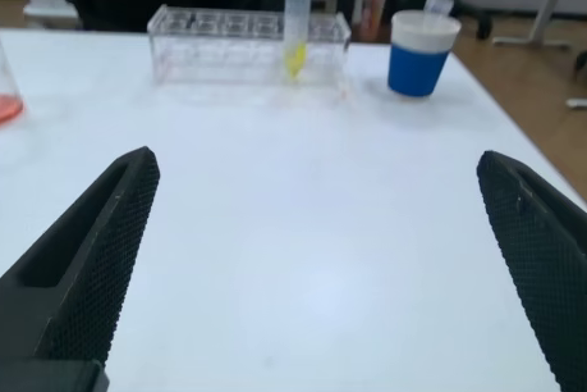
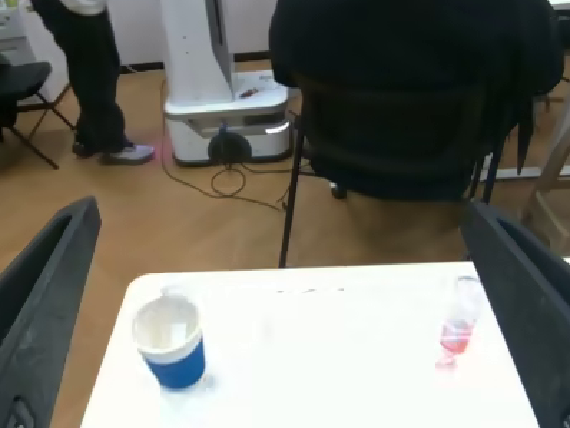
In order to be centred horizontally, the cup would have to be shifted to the right.
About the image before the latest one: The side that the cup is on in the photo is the right.
